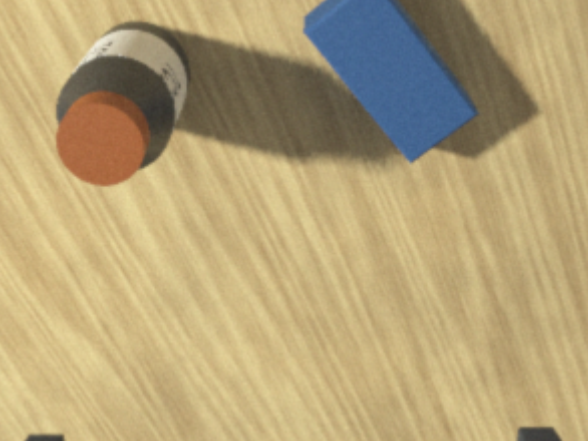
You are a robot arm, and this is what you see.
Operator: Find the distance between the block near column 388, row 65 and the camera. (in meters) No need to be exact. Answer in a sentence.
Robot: The range from the camera to the block near column 388, row 65 is 0.36 m.
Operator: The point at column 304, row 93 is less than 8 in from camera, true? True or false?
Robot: False.
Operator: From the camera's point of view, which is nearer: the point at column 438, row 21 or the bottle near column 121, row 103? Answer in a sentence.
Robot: Comparing the point at column 438, row 21 with the bottle near column 121, row 103, the nearer to the camera is the bottle near column 121, row 103.
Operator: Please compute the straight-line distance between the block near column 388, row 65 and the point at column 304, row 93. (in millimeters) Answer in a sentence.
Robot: Taking depth into account, the block near column 388, row 65 and the point at column 304, row 93 are 48 mm apart.
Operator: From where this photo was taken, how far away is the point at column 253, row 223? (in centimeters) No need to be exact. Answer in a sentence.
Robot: The point at column 253, row 223 sits 42 cm from the camera.
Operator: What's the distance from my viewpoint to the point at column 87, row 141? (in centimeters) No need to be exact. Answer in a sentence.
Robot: The range from the camera to the point at column 87, row 141 is 31 cm.
